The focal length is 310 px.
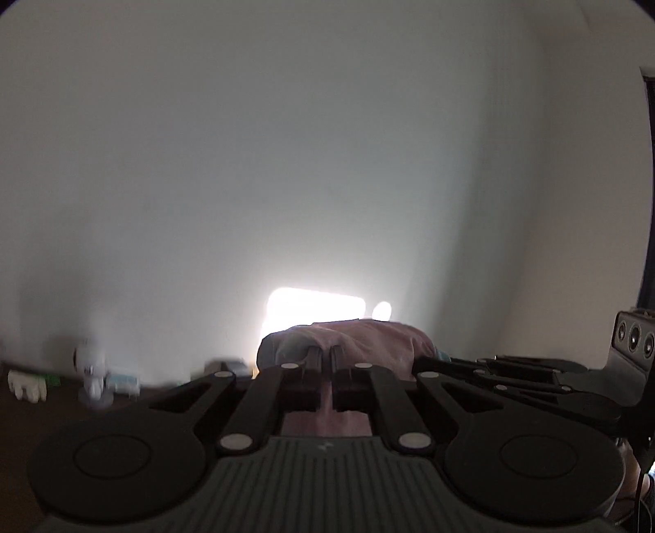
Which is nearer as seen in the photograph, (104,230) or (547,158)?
(104,230)

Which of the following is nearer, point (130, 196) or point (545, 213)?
point (130, 196)

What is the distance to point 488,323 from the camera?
120.0 cm

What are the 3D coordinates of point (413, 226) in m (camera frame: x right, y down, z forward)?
(0.247, -0.145, 0.847)

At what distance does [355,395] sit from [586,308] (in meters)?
1.301

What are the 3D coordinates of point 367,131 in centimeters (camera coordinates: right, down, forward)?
(10.0, -36.3, 69.9)

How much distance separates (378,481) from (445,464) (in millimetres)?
15

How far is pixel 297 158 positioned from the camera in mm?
645

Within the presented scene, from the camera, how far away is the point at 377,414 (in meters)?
0.075

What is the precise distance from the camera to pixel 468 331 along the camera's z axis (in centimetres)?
112.9

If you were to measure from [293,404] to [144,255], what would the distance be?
0.589 m

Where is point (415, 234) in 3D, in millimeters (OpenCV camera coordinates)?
(256, -125, 859)

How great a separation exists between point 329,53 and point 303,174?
32.0 cm

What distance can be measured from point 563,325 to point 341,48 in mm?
1264

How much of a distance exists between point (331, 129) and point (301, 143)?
0.086 m

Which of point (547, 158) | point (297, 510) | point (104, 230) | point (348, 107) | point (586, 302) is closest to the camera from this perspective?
point (297, 510)

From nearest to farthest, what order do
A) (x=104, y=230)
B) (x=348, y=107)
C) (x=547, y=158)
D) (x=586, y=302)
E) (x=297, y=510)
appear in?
1. (x=297, y=510)
2. (x=104, y=230)
3. (x=348, y=107)
4. (x=586, y=302)
5. (x=547, y=158)

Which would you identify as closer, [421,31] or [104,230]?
[104,230]

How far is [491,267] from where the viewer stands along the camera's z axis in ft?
3.592

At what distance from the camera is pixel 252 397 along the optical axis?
79 mm

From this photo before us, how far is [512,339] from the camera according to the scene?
118.0 cm

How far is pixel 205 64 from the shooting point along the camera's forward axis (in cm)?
48.8

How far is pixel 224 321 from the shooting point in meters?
0.670
